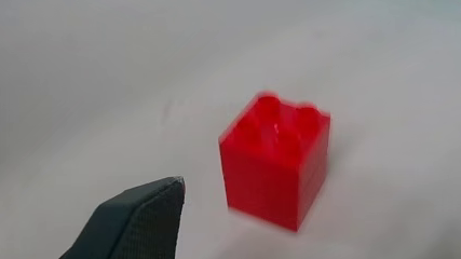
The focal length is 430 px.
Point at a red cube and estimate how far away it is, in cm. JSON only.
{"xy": [274, 162], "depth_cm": 13.1}
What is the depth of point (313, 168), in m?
0.14
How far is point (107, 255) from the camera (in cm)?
6.4
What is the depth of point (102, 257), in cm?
6.3
